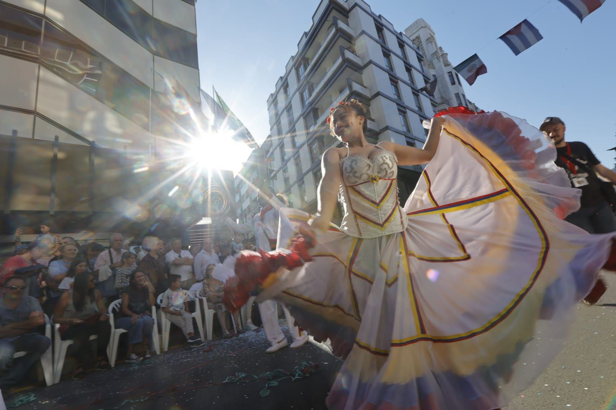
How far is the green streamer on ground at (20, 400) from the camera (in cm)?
334.2
